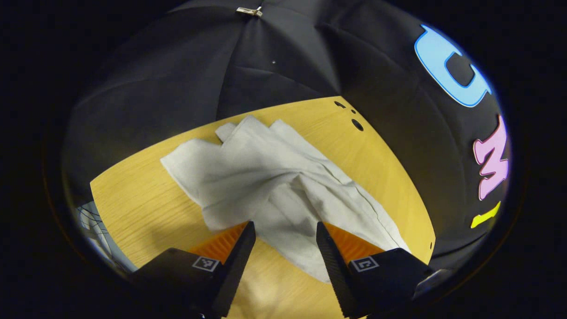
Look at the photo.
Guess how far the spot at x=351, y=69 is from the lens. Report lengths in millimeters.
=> 414
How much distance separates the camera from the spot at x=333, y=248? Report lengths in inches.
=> 3.3
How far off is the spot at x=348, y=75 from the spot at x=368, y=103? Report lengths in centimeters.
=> 14.2
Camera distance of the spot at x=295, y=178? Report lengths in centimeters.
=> 17.5
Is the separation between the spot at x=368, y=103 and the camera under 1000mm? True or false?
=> True
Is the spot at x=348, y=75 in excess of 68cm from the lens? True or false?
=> False
